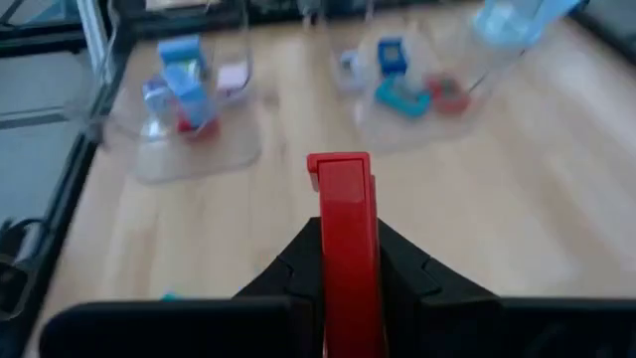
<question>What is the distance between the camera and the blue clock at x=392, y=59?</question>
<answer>Approx. 0.456 m.</answer>
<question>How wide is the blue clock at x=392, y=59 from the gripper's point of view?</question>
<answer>Approx. 0.037 m.</answer>
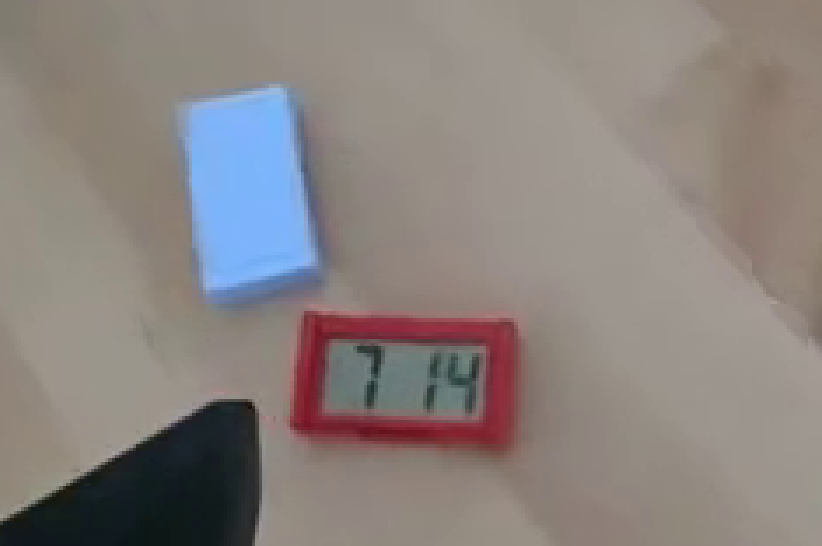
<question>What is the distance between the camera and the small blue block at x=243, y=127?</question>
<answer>Approx. 0.351 m.</answer>
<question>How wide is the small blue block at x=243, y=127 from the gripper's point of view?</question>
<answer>Approx. 0.035 m.</answer>
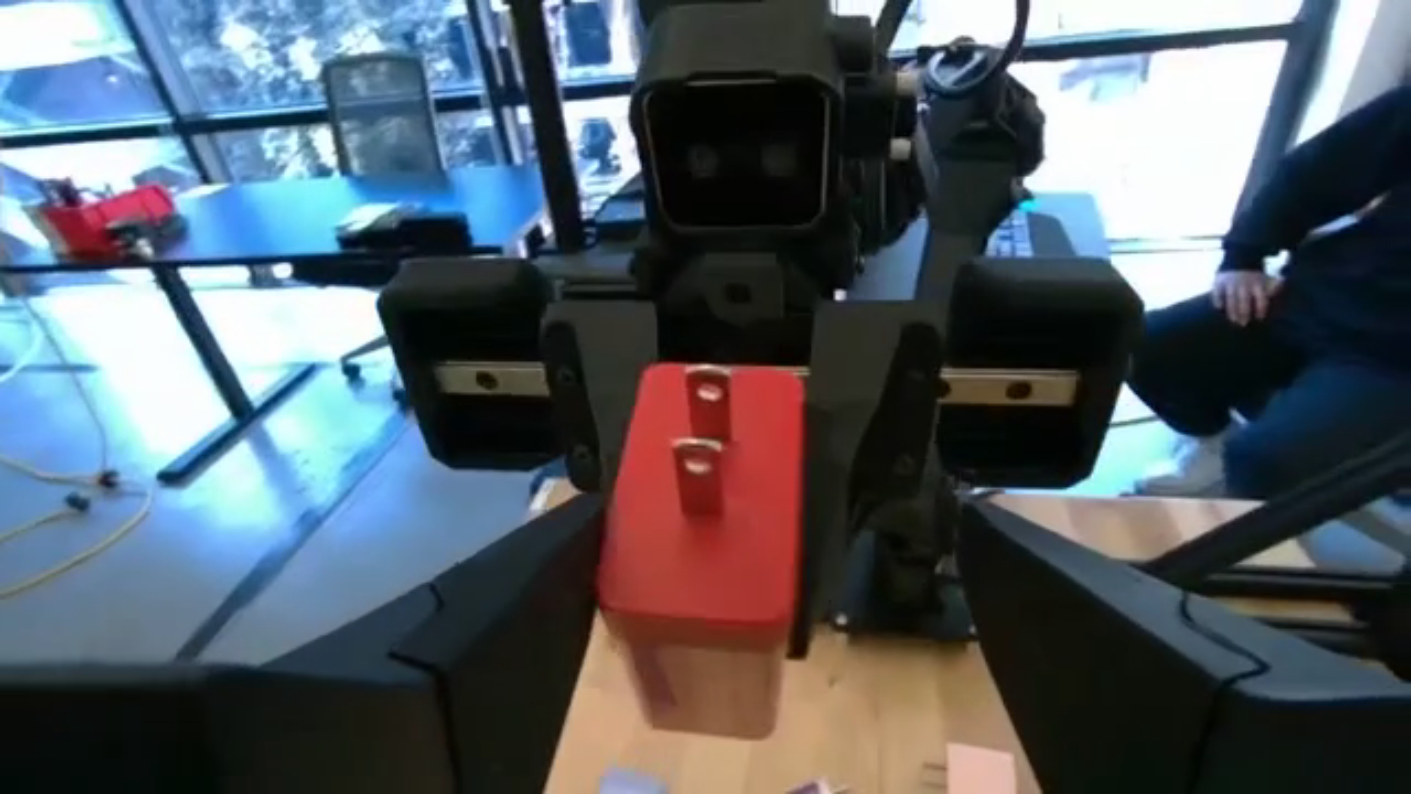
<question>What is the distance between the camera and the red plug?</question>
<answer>Approx. 0.099 m.</answer>
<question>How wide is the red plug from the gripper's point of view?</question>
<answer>Approx. 0.027 m.</answer>
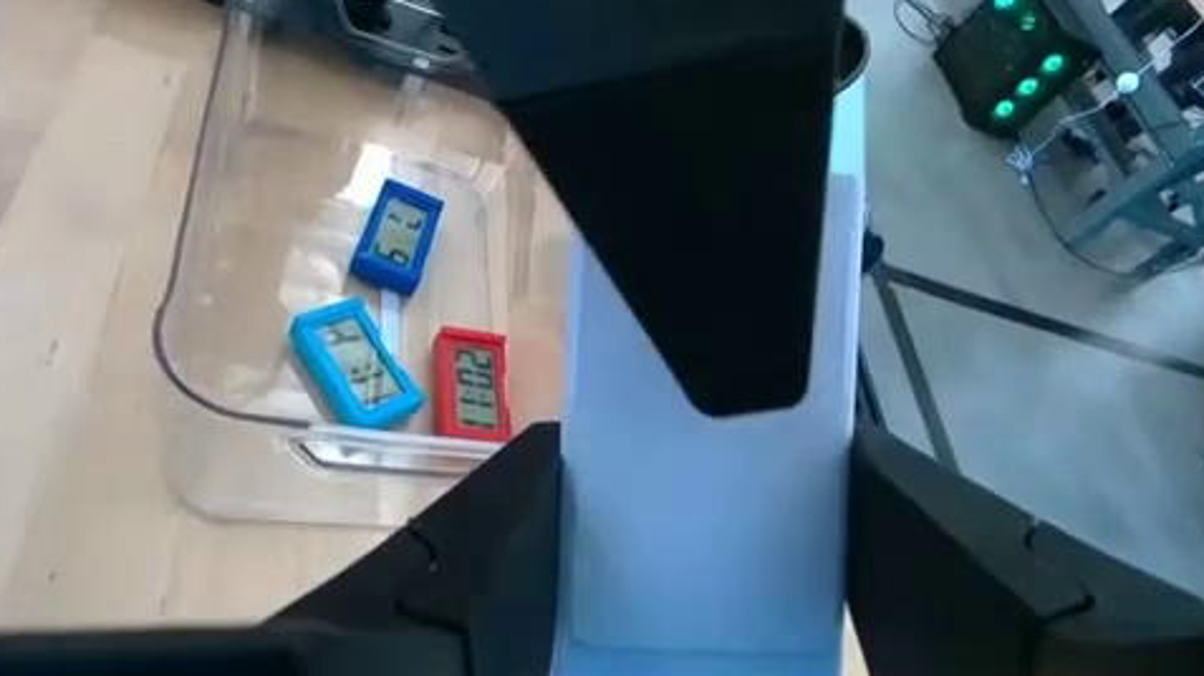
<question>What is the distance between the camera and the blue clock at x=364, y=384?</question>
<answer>Approx. 0.377 m.</answer>
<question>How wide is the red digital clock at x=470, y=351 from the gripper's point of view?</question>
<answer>Approx. 0.035 m.</answer>
